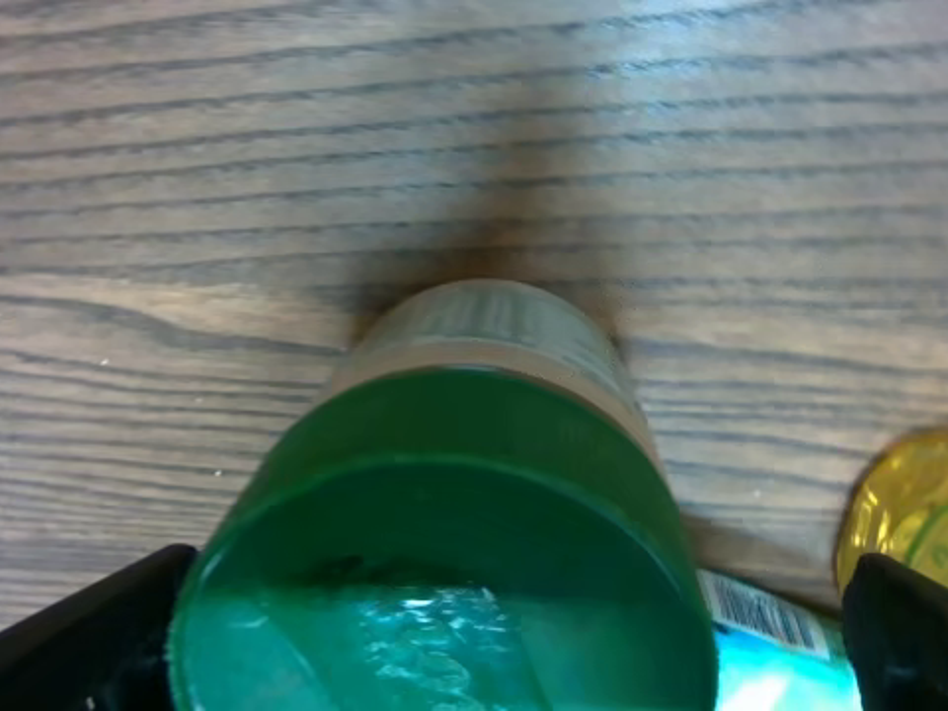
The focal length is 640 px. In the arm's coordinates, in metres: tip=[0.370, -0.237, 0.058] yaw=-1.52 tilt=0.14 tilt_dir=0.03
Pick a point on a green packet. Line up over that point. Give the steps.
Green packet: at (787, 670)
Spot straight below the gripper: (517, 584)
Offset right in the picture ≈ 0.063 m
Offset up in the picture ≈ -0.054 m
Picture right, in the arm's axes = (cos(yaw), sin(yaw)) = (cos(-1.52), sin(-1.52)) = (0.051, -0.999)
Picture up, in the arm's axes = (-sin(yaw), cos(yaw)) = (0.999, 0.051)
Move = offset right × picture right + offset up × picture up = 0.063 × (0.051, -0.999) + (-0.054) × (0.999, 0.051) = (-0.051, -0.066) m
Goal = tip + move = (0.370, -0.237) + (-0.051, -0.066) = (0.319, -0.303) m
Distance to move = √((-0.051)² + (-0.066)²) = 0.083 m
Lined up already (within 0.02 m)? 0.083 ≥ 0.02, so no
